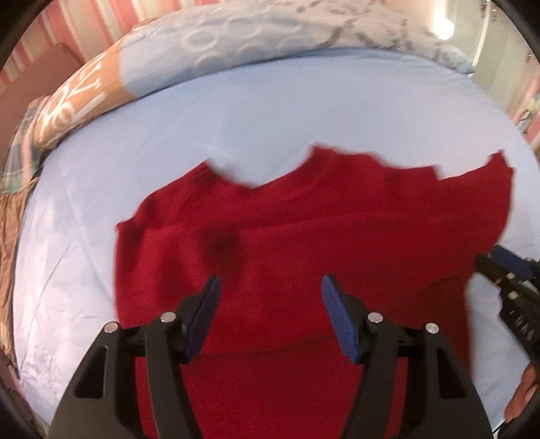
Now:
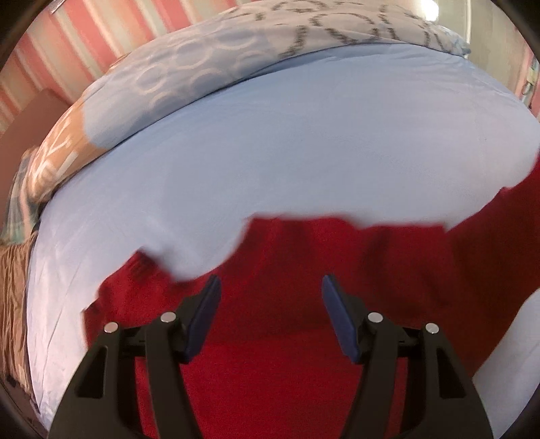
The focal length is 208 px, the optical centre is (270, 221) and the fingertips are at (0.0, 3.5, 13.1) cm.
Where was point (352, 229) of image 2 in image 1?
[378, 166]
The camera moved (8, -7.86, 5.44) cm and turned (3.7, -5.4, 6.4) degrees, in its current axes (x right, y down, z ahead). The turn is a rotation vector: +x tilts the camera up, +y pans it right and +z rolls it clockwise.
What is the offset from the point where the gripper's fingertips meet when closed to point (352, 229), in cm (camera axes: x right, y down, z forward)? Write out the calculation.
In image 1: (378, 166)
Lens distortion: too large to triangulate
Estimated depth ~ 15.5 cm
Right of the camera ~ 6.4 cm
Down from the camera ~ 0.6 cm
Offset = (right, down, depth) - fingertips = (6.4, 0.6, 15.5) - (0.0, 3.5, 13.1) = (6.4, -2.9, 2.4) cm
Is that point where the fingertips would close? no
